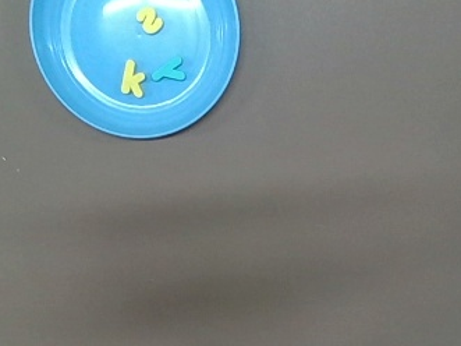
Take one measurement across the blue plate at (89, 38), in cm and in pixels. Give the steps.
Real size ~ 19.8 cm
Edges: (29, 27), (240, 27)
Apparent size = 240 - 29 = 211 px
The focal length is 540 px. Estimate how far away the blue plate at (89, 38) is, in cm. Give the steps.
Depth = focal length * real size / apparent size = 540 * 19.8 / 211 = 50.7 cm
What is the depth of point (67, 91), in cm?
52.8
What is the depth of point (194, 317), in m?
0.621
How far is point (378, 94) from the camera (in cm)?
55.8
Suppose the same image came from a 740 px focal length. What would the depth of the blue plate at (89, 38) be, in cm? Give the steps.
Depth = focal length * real size / apparent size = 740 * 19.8 / 211 = 69.4 cm
